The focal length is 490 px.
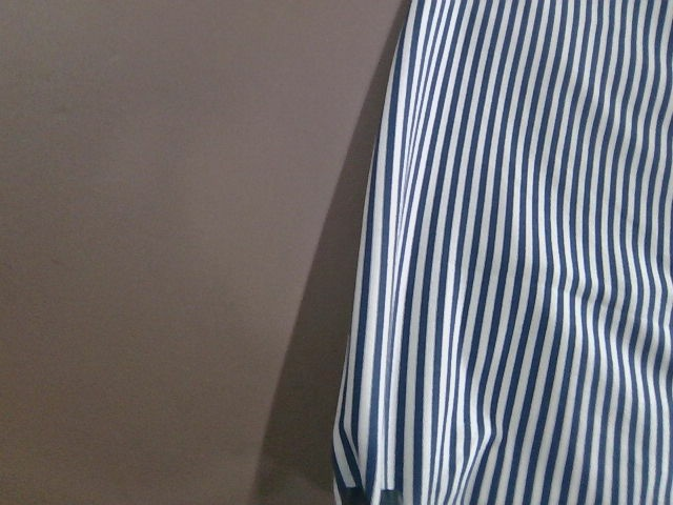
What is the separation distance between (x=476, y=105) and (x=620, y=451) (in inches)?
6.50

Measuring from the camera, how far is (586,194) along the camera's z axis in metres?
0.237

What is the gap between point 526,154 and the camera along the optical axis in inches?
9.20

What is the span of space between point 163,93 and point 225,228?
0.068 metres

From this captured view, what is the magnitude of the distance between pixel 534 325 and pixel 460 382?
4.3 cm

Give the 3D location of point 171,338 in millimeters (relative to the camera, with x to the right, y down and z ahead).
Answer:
(-67, 33, 197)

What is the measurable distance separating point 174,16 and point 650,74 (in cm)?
23.9

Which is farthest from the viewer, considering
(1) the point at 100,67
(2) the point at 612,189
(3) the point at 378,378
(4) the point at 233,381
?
(2) the point at 612,189

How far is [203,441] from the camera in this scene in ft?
0.627

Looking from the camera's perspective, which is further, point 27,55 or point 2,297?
point 27,55

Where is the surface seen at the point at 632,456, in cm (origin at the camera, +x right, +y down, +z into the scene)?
(12.4, 8.4, 20.5)

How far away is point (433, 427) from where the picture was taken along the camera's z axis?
192 millimetres

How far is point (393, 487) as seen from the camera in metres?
0.181

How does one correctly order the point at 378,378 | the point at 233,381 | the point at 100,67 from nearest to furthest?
the point at 378,378 → the point at 233,381 → the point at 100,67

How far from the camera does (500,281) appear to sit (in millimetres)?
216

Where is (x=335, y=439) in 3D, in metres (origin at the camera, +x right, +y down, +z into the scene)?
(0.000, 0.064, 0.169)

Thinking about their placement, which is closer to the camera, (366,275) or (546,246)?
(366,275)

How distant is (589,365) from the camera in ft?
0.693

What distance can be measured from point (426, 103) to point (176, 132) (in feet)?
0.373

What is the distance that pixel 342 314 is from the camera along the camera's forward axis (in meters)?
0.206

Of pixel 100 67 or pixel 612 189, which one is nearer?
pixel 100 67

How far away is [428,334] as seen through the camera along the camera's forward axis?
20.2cm

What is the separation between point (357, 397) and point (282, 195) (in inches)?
3.62
